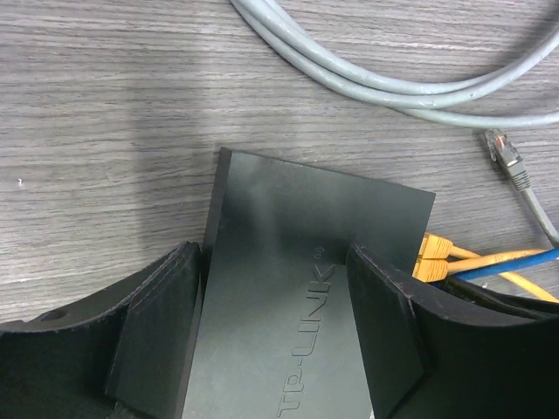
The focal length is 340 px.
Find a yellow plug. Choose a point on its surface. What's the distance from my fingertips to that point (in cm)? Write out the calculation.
Where the fingertips would meet: pixel (272, 253), depth: about 14.9 cm
Yellow plug: pixel (435, 248), depth: about 18.0 cm
Forward = object depth - fingertip depth = 18.0 - 14.9 = 3.1 cm
Right of the fingertips: about 8.5 cm
Down from the fingertips: about 0.1 cm
Total distance = sqrt(forward^2 + right^2 + down^2) = sqrt(3.1^2 + 8.5^2 + 0.1^2) = 9.0 cm
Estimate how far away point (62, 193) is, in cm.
13.2
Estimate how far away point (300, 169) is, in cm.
13.5
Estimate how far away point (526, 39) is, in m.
0.19
